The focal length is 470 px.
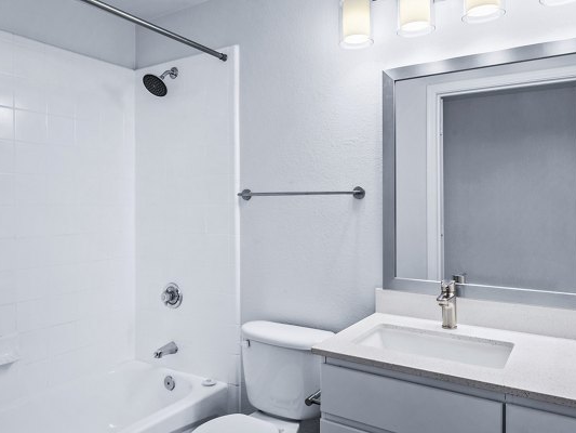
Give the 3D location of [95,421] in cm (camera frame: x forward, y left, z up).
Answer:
(233, 97, -103)

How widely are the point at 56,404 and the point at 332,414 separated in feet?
4.84

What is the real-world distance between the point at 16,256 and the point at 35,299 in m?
0.22

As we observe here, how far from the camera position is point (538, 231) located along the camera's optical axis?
1.58 metres

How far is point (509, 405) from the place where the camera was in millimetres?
1170

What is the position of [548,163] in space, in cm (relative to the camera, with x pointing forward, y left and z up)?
(156, -87, 17)

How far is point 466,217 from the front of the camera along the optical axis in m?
1.71

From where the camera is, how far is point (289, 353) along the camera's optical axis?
6.22 ft

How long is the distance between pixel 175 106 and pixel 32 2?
2.58ft

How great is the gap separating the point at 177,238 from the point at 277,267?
641 millimetres

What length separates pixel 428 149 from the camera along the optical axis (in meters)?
1.79

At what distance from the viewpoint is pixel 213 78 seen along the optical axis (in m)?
2.35

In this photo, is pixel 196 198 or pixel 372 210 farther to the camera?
pixel 196 198

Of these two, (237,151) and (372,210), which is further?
(237,151)

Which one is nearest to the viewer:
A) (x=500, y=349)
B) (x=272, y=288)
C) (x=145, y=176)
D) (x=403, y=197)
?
(x=500, y=349)

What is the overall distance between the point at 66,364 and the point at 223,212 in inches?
42.8

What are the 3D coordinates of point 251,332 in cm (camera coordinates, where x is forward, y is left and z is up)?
(199, 16, -50)

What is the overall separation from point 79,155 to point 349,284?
1514 millimetres

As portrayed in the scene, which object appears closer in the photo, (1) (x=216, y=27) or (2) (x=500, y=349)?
(2) (x=500, y=349)

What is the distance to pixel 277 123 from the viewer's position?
2175 mm

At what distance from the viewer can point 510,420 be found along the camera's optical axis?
1.17 m

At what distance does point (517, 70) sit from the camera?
161cm

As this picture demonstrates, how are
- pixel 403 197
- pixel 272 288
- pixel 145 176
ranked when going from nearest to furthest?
1. pixel 403 197
2. pixel 272 288
3. pixel 145 176
